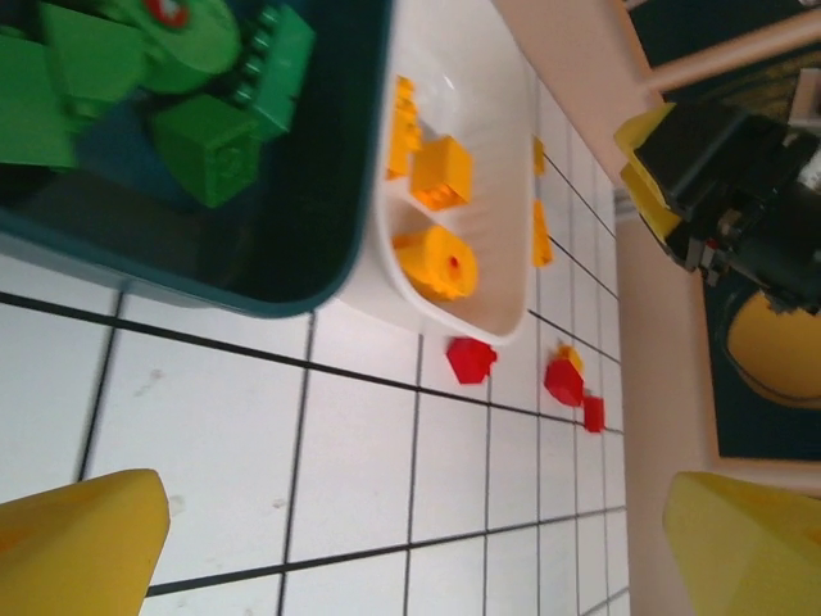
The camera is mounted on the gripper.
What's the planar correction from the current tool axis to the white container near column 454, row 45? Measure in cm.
The alignment correction needed for the white container near column 454, row 45 in the end effector's frame is 3 cm right and 8 cm up.
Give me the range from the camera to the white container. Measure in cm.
The image puts the white container at a depth of 38 cm.
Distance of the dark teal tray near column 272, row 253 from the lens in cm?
From where the picture was taken, the dark teal tray is about 24 cm away.
